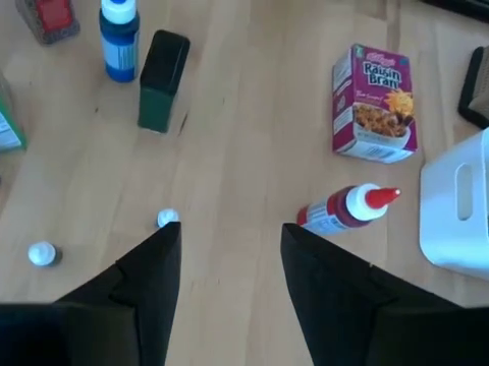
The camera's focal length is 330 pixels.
Q: In a mirror-image copy of this photo, is the small red-capped bottle at x=356, y=206 to the right or left of the blue-capped bottle at x=116, y=21? Answer in JSON.
A: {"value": "left"}
Q: To carry something from the small red-capped bottle at x=356, y=206 over to the blue-capped bottle at x=116, y=21, which direction in the camera image does the arm travel, right or left? Answer in JSON.
A: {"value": "left"}
Q: If you crop this photo from the top edge downward, is the blue-capped bottle at x=116, y=21 the last of the two to be cut away, compared with the small red-capped bottle at x=356, y=206? Answer in JSON.
A: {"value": "no"}
